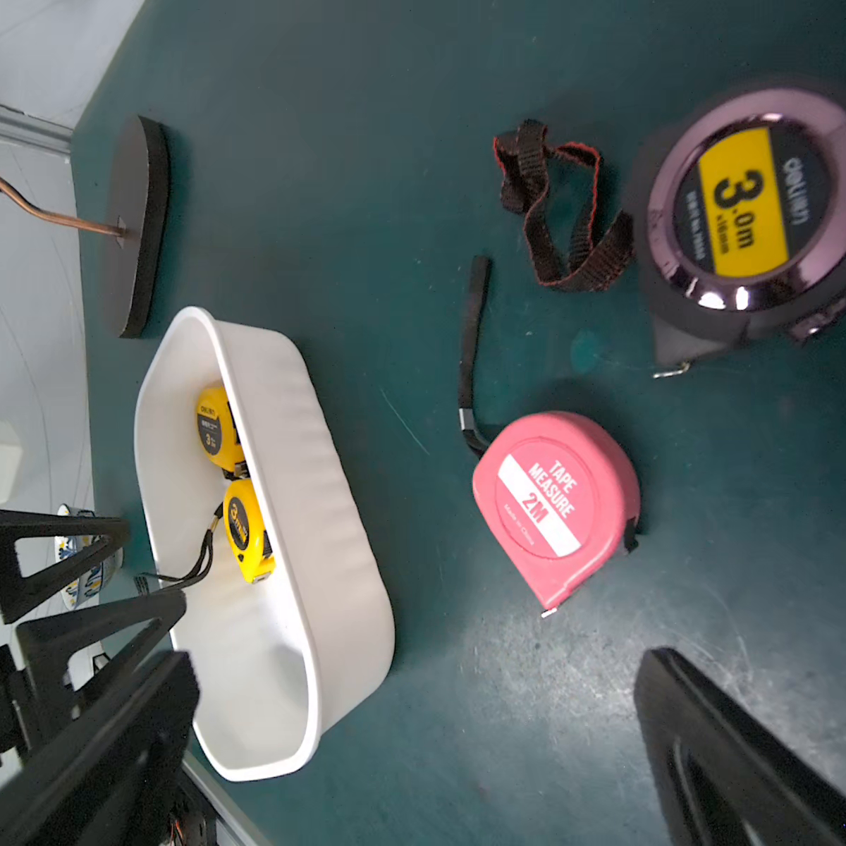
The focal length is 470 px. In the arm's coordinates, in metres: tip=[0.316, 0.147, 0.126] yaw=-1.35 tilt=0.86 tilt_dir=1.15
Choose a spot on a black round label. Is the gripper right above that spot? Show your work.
Black round label: at (753, 192)
Spot straight below the gripper: (597, 571)
Gap right in the image ≈ 0.047 m
Gap up in the image ≈ 0.105 m
Image right, in the arm's axes = (cos(yaw), sin(yaw)) = (cos(-1.35), sin(-1.35)) = (0.219, -0.976)
Image up, in the arm's axes = (-sin(yaw), cos(yaw)) = (0.976, 0.219)
Move = gap right × image right + gap up × image up = 0.047 × (0.219, -0.976) + 0.105 × (0.976, 0.219) = (0.113, -0.023) m
Target = tip + move = (0.316, 0.147) + (0.113, -0.023) = (0.429, 0.124) m
Length of the move = √(0.113² + (-0.023)²) = 0.115 m
Lined up (within 0.02 m)? 0.115 ≥ 0.02, so no
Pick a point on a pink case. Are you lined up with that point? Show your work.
Pink case: at (556, 486)
Spot straight below the gripper: (597, 571)
Gap right in the image ≈ -0.014 m
Gap up in the image ≈ 0.027 m
Image right, in the arm's axes = (cos(yaw), sin(yaw)) = (cos(-1.35), sin(-1.35)) = (0.219, -0.976)
Image up, in the arm's axes = (-sin(yaw), cos(yaw)) = (0.976, 0.219)
Move = gap right × image right + gap up × image up = -0.014 × (0.219, -0.976) + 0.027 × (0.976, 0.219) = (0.023, 0.020) m
Target = tip + move = (0.316, 0.147) + (0.023, 0.020) = (0.339, 0.167) m
Length of the move = √(0.023² + 0.020²) = 0.030 m
Lined up (within 0.02 m)? 0.030 ≥ 0.02, so no
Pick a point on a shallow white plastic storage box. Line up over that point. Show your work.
Shallow white plastic storage box: at (260, 629)
Spot straight below the gripper: (597, 571)
Gap right in the image ≈ -0.252 m
Gap up in the image ≈ -0.097 m
Image right, in the arm's axes = (cos(yaw), sin(yaw)) = (cos(-1.35), sin(-1.35)) = (0.219, -0.976)
Image up, in the arm's axes = (-sin(yaw), cos(yaw)) = (0.976, 0.219)
Move = gap right × image right + gap up × image up = -0.252 × (0.219, -0.976) + (-0.097) × (0.976, 0.219) = (-0.150, 0.225) m
Target = tip + move = (0.316, 0.147) + (-0.150, 0.225) = (0.166, 0.372) m
Length of the move = √((-0.150)² + 0.225²) = 0.270 m
Lined up already (within 0.02 m)? 0.270 ≥ 0.02, so no
